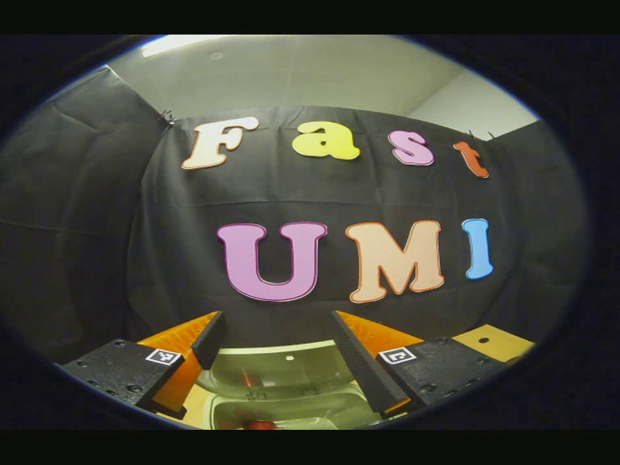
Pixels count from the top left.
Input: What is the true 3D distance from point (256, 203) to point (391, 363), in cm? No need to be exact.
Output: About 61cm apart.
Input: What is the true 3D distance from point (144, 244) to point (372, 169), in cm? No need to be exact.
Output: About 88cm apart.
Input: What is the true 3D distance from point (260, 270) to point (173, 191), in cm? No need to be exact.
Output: About 47cm apart.
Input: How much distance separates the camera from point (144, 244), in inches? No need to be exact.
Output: Point (144, 244) sits about 22in away.
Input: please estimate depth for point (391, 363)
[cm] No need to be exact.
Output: Maybe 7cm.
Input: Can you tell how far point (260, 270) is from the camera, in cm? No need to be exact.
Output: 59cm.
